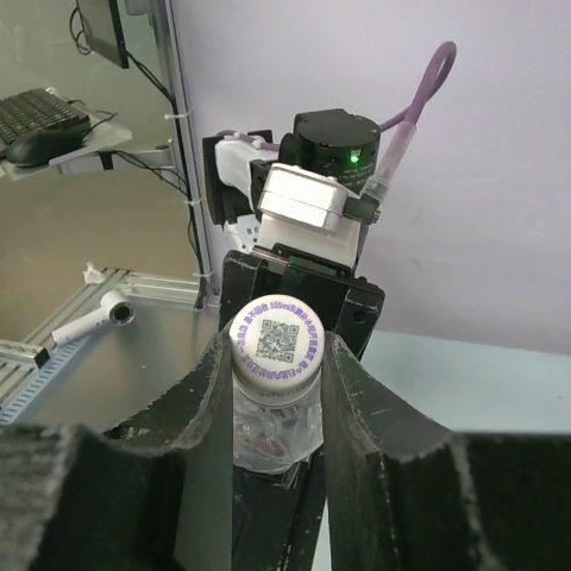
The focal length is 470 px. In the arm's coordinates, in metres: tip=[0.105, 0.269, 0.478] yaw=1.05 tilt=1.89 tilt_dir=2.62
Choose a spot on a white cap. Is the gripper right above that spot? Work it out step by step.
White cap: pixel (276, 332)
Going straight down, the gripper lands at: (282, 341)
Offset right in the picture ≈ -0.002 m
Offset up in the picture ≈ -0.008 m
Picture right, in the arm's axes = (cos(yaw), sin(yaw)) = (cos(1.05), sin(1.05)) = (0.498, 0.867)
Picture up, in the arm's axes = (-sin(yaw), cos(yaw)) = (-0.867, 0.498)
Move = offset right × picture right + offset up × picture up = -0.002 × (0.498, 0.867) + (-0.008) × (-0.867, 0.498) = (0.006, -0.006) m
Goal = tip + move = (0.105, 0.269) + (0.006, -0.006) = (0.111, 0.263) m
Distance to move = √(0.006² + (-0.006)²) = 0.008 m
Lined up (within 0.02 m)? 0.008 < 0.02, so yes
